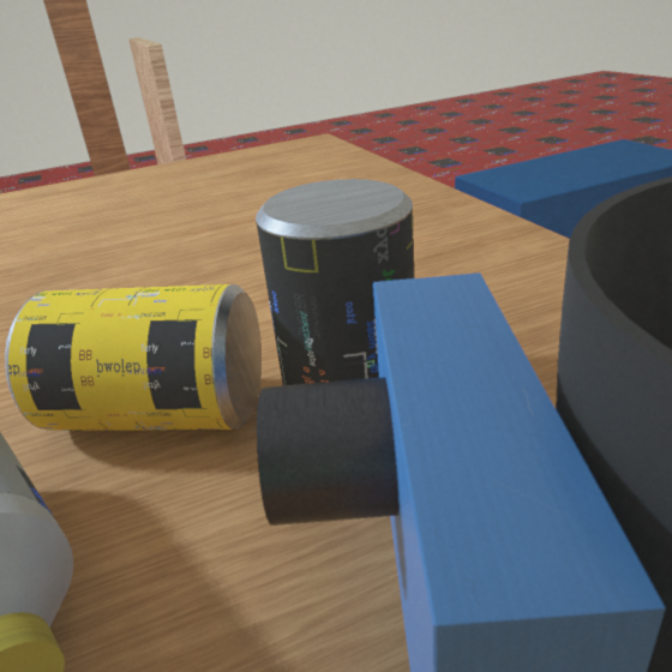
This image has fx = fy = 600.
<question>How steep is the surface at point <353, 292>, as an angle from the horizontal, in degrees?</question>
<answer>~90°</answer>
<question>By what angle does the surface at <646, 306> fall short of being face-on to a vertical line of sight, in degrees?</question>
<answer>~87°</answer>
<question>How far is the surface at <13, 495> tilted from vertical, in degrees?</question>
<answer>~42°</answer>
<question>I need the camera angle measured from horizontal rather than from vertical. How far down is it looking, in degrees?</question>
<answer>~30°</answer>
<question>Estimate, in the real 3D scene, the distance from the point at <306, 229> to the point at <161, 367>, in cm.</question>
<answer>~9.2 centimeters</answer>
